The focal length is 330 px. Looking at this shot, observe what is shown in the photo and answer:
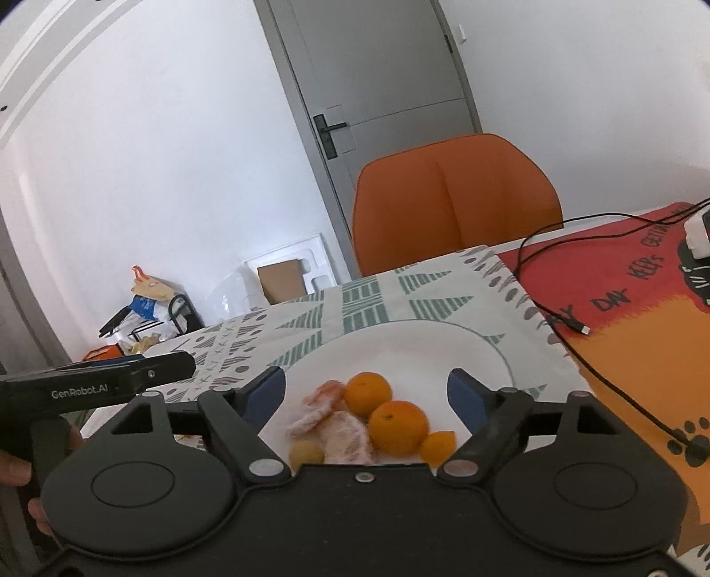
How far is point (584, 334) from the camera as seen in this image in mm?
265

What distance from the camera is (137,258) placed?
1.708 m

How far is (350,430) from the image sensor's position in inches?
9.08

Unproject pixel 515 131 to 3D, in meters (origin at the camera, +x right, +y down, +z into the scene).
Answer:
(0.610, -0.656, 1.127)

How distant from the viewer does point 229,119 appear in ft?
4.663

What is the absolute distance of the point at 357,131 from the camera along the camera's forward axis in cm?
147.4

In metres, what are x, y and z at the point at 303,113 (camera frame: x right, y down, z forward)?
(-0.297, -0.873, 1.422)

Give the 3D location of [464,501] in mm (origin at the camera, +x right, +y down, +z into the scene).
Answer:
(17, 36, 47)

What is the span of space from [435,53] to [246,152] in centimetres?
108.3

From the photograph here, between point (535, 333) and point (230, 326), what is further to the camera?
point (230, 326)

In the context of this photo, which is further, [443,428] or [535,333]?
[535,333]

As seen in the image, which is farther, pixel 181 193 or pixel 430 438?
pixel 181 193

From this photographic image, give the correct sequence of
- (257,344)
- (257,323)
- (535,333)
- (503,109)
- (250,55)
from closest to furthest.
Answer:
(535,333), (257,344), (257,323), (503,109), (250,55)

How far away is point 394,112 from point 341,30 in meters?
0.522

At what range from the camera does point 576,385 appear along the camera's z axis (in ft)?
0.664

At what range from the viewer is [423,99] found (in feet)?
4.613

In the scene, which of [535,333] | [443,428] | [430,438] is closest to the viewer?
[430,438]

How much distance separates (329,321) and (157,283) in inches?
68.66

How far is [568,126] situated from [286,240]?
1410 millimetres

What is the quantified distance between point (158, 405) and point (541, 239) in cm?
52.6

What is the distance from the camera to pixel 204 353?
1.536ft

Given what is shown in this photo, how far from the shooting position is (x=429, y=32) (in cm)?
124.9

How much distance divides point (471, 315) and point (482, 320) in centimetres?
1.9
